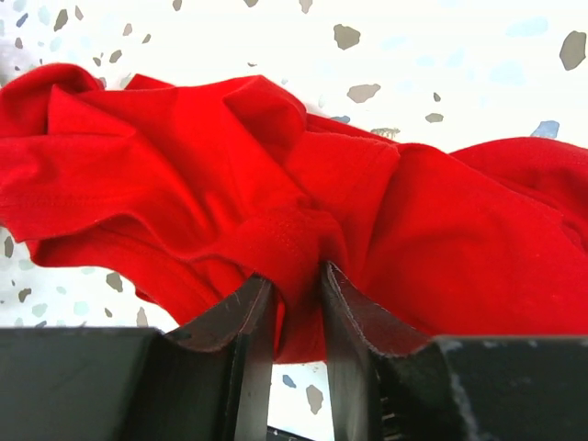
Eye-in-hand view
Find the t-shirt. Give the pixel, then the depth in cm. Answer: (184, 165), 21.1cm
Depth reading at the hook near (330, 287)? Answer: Not in this picture
Report the point-to-point distance between pixel (574, 356) and pixel (389, 60). Answer: Approx. 22.7cm
Compare the depth of pixel (39, 176) and pixel (241, 321). Which is farther? Answer: Pixel (39, 176)
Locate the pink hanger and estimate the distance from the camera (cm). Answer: Not in this picture
